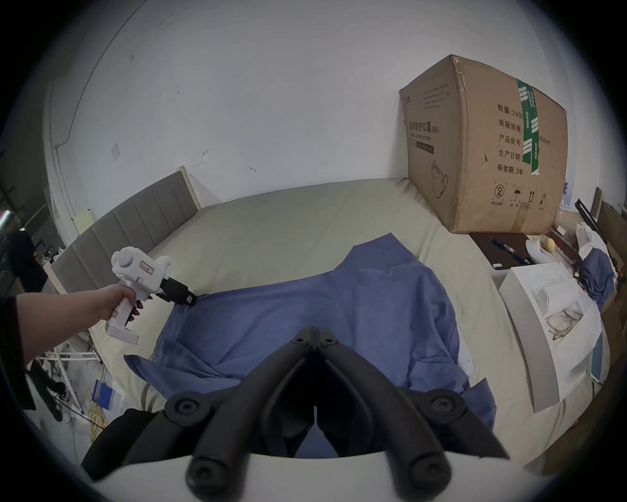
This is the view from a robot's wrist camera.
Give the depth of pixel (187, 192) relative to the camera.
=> 1164 mm
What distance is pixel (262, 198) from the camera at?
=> 1008 mm
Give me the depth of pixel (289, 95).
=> 761 mm
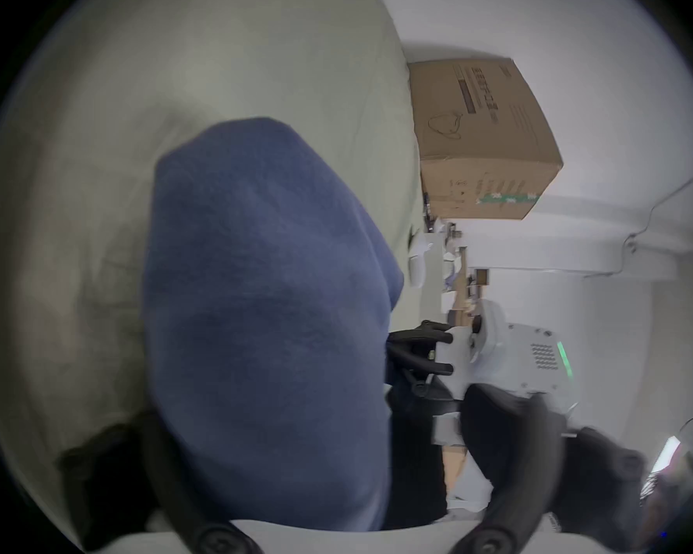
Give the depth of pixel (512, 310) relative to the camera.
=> 2383 mm
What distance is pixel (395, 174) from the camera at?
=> 311 mm
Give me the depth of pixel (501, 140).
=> 490 mm
